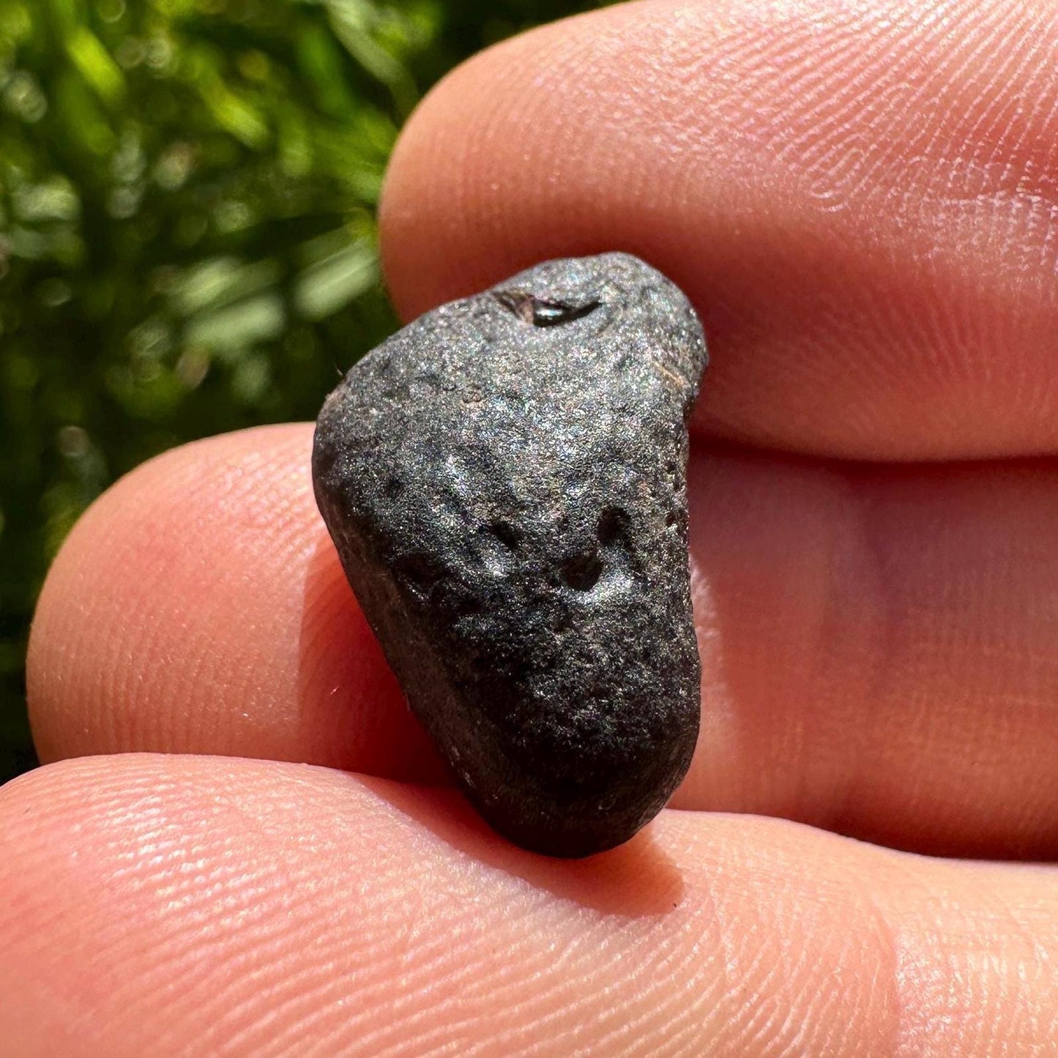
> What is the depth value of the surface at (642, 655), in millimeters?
63 mm
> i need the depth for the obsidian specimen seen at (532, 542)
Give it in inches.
2.5 in
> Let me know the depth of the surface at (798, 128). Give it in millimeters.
73 mm
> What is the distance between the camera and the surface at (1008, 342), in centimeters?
7.3 cm
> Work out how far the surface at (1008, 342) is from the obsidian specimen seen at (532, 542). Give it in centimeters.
2.5 cm
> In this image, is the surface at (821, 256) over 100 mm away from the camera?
No
